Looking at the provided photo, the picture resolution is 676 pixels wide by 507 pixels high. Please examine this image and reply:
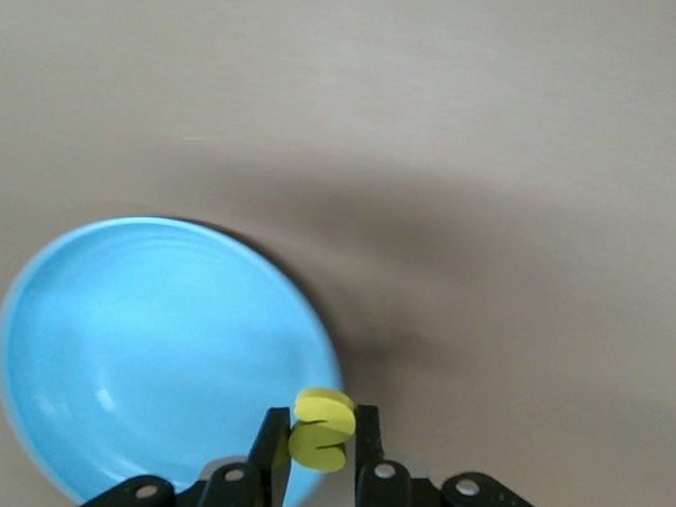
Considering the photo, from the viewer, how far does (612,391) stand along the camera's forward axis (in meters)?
0.262

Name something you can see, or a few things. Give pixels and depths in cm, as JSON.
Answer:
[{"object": "blue plate", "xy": [136, 347], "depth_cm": 29.1}]

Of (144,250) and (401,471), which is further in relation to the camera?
(144,250)

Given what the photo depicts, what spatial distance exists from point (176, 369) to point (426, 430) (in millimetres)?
152

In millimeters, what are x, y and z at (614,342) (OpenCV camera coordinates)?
(149, 48, 255)

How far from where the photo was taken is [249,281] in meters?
0.266

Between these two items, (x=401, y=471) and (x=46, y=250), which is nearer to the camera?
(x=401, y=471)

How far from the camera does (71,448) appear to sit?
302mm

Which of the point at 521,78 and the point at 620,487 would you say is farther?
the point at 620,487

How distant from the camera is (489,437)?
10.96 inches

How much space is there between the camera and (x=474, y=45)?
23.0 cm

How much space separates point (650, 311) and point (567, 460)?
9.8cm

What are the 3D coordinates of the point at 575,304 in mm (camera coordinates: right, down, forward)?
(126, 27, 253)

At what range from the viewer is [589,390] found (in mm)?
264

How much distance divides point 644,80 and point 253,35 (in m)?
0.191

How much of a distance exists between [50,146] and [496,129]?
241 millimetres

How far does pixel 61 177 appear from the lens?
27.5cm

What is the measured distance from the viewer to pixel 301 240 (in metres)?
0.265
